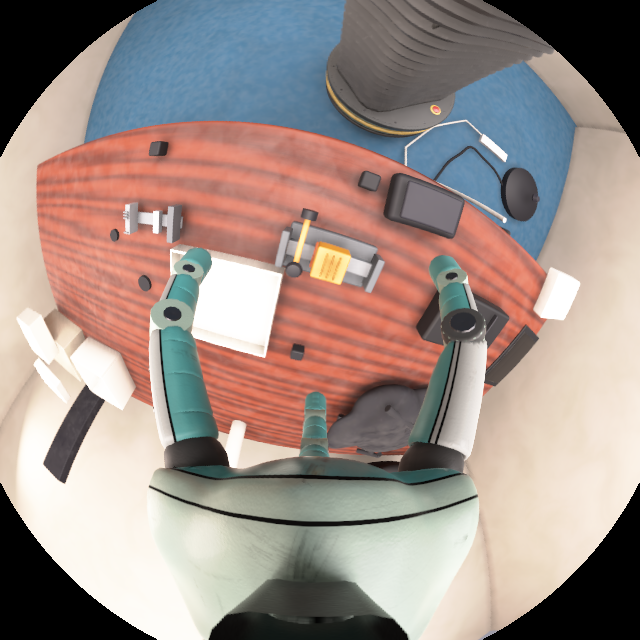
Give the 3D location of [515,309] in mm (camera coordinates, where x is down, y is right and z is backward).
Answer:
(-28, 529, -415)

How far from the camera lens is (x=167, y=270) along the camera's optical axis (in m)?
0.38

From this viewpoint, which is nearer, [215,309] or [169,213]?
[169,213]

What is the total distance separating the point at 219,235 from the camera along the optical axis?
34.2 cm

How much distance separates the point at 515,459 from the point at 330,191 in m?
1.84

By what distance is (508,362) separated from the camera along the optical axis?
0.52 meters

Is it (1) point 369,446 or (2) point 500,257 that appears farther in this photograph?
(1) point 369,446

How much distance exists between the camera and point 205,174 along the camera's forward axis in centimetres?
27.5

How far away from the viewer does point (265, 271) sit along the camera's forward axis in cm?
35.0

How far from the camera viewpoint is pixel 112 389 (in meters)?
0.49

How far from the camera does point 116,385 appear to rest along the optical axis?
0.52 metres

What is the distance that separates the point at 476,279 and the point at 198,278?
49.4cm

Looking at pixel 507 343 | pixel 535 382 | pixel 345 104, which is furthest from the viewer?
pixel 535 382

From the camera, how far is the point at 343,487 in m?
0.02

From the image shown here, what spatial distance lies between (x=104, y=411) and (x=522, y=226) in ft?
9.81

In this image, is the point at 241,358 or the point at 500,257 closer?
the point at 500,257

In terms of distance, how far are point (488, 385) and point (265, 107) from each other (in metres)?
1.56

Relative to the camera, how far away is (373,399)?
1.685 feet

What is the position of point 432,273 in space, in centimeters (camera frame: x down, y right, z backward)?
(-2.6, 6.2, -10.6)

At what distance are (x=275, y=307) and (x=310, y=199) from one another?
0.21 meters

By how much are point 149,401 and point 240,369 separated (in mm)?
634

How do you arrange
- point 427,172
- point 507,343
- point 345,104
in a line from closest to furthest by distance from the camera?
point 507,343, point 345,104, point 427,172

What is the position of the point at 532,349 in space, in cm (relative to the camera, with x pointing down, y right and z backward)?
(21.0, 151.3, -99.7)
